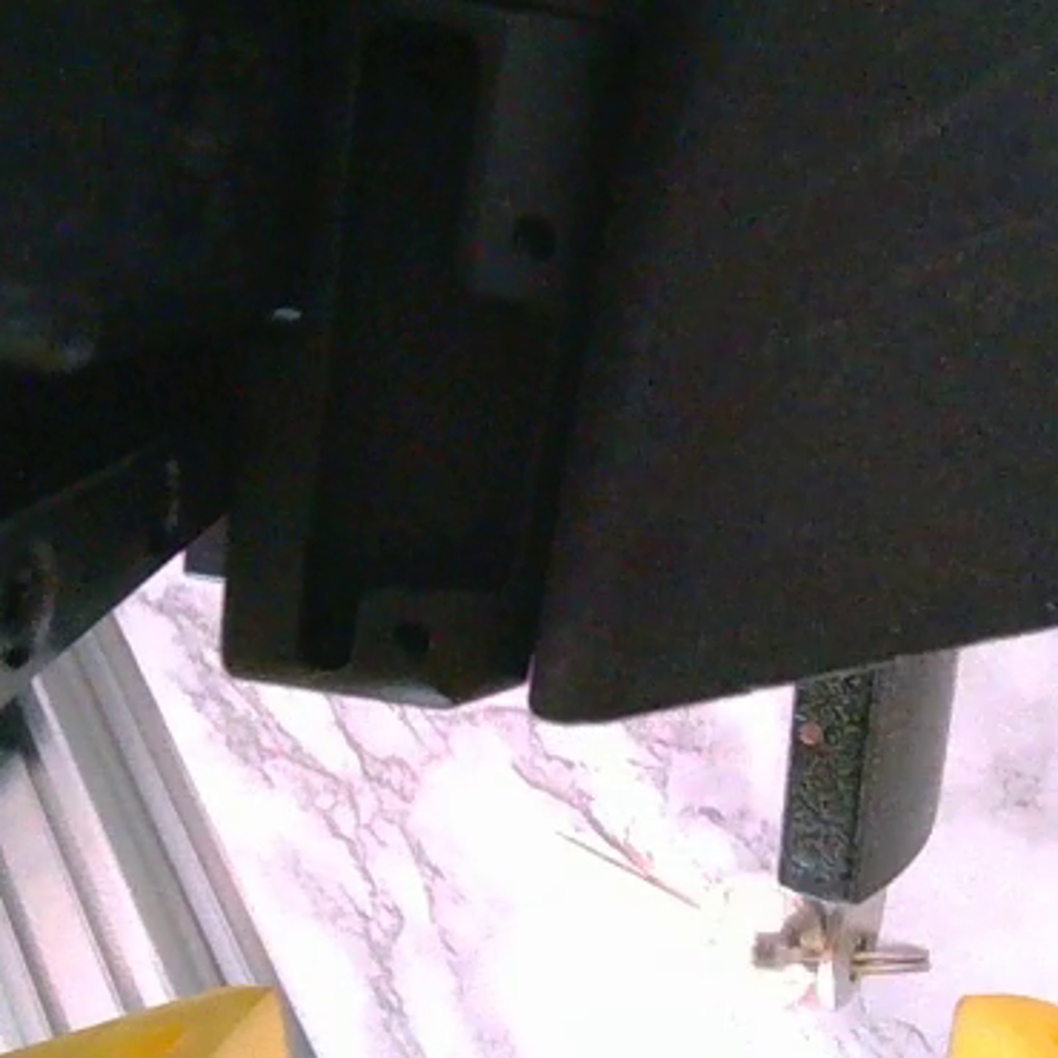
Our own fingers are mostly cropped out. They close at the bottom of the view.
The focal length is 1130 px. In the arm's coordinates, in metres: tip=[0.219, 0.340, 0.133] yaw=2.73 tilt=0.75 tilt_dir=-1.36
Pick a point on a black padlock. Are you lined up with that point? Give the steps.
Black padlock: pixel (867, 773)
Spot straight below the gripper: (940, 917)
Offset right in the image ≈ 0.020 m (as if seen from straight overhead; perspective puts the point's pixel left of the landing spot)
Offset up in the image ≈ 0.023 m
Image right, in the arm's axes = (cos(yaw), sin(yaw)) = (cos(2.73), sin(2.73)) = (-0.916, 0.400)
Image up, in the arm's axes = (-sin(yaw), cos(yaw)) = (-0.400, -0.916)
Move = offset right × image right + offset up × image up = 0.020 × (-0.916, 0.400) + 0.023 × (-0.400, -0.916) = (-0.028, -0.013) m
Goal = tip + move = (0.219, 0.340) + (-0.028, -0.013) = (0.191, 0.327) m
Length of the move = √((-0.028)² + (-0.013)²) = 0.031 m
Lined up (within 0.02 m)? 0.031 ≥ 0.02, so no
